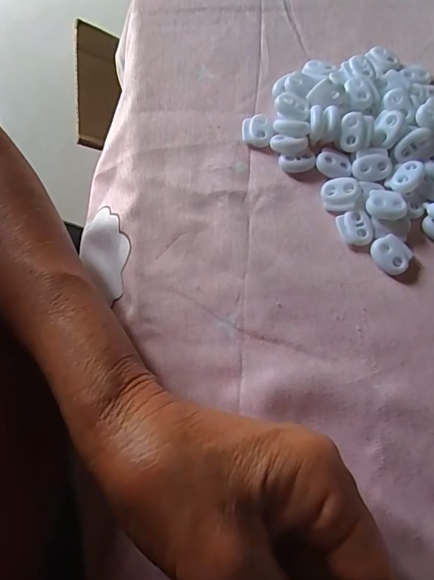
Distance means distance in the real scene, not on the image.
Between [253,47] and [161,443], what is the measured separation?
0.265 meters

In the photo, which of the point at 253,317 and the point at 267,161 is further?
the point at 267,161

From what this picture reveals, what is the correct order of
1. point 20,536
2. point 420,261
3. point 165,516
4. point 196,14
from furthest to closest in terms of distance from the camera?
1. point 196,14
2. point 420,261
3. point 20,536
4. point 165,516

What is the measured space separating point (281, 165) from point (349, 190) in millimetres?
43

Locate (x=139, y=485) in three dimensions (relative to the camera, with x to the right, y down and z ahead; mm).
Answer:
(-25, 63, 140)

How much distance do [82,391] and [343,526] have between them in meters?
0.103

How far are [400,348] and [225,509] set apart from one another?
134 mm

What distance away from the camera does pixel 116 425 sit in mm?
153

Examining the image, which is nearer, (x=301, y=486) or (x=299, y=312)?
(x=301, y=486)

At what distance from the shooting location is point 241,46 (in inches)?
11.57

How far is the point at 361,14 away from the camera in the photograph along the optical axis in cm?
30.7

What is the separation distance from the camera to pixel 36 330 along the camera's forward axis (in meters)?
0.177

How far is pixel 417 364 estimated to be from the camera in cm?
22.4

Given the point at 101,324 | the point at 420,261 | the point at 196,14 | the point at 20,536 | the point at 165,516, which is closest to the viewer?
the point at 165,516

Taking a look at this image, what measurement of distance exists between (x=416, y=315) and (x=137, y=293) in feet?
0.495

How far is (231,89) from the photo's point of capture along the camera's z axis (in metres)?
0.280

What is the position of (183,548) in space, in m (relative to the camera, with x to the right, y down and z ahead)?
(-0.010, 0.079, 0.133)

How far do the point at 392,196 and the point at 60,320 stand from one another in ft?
0.617

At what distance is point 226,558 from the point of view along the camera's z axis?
132 mm

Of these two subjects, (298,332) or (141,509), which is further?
(298,332)

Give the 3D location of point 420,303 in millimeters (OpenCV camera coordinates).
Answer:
(111, 8, 236)

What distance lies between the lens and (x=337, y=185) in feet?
0.817

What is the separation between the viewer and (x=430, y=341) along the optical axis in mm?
228
